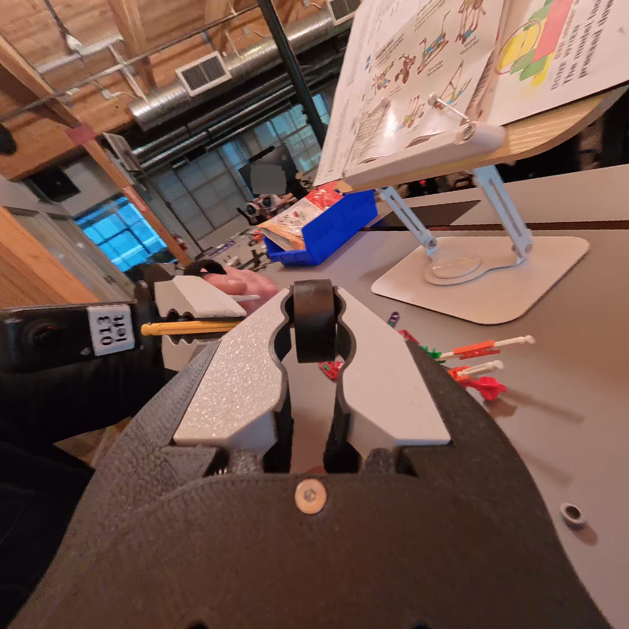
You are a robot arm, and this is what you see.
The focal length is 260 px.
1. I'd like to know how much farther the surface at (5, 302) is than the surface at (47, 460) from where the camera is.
That's about 29.3cm.
